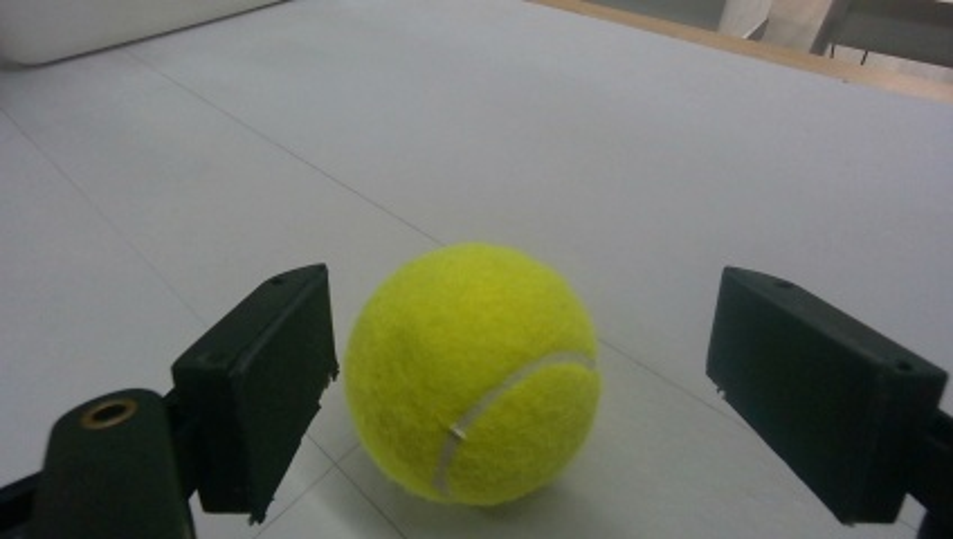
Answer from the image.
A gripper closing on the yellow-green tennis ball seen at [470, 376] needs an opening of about 6 centimeters.
